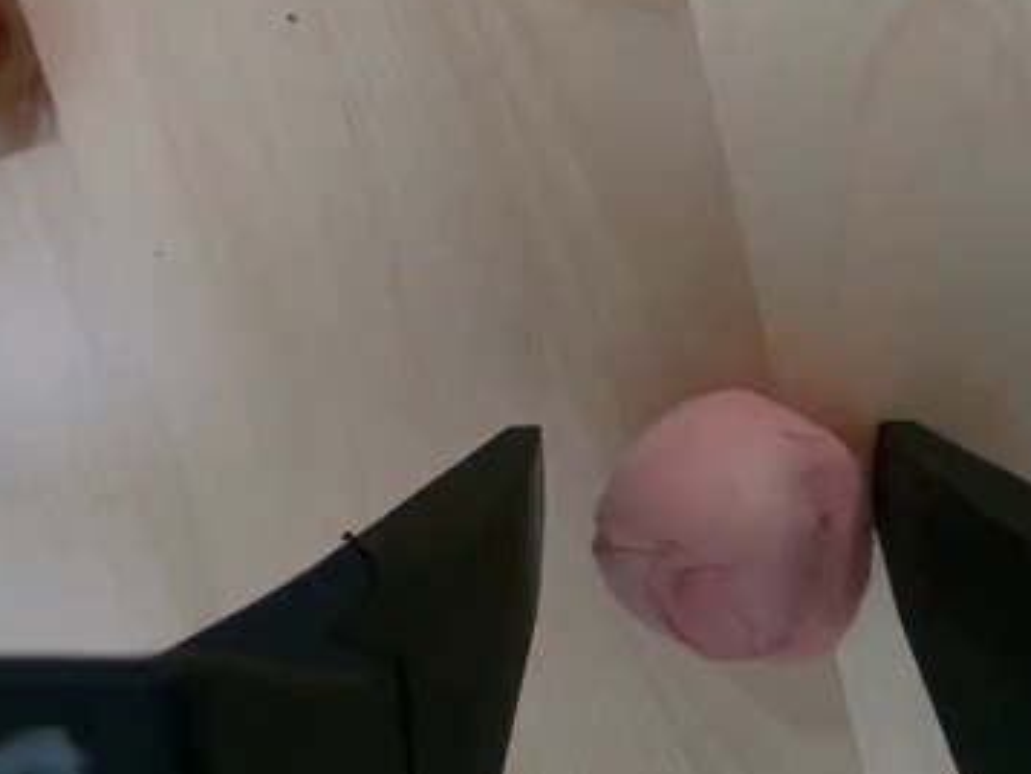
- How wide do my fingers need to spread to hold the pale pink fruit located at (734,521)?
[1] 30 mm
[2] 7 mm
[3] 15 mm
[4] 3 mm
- 1
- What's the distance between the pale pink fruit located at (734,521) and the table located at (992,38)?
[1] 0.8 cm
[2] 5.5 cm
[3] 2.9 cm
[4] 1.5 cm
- 2
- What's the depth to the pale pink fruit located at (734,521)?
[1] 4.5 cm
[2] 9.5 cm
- 2
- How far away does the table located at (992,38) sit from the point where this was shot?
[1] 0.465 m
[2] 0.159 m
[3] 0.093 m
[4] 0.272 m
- 3
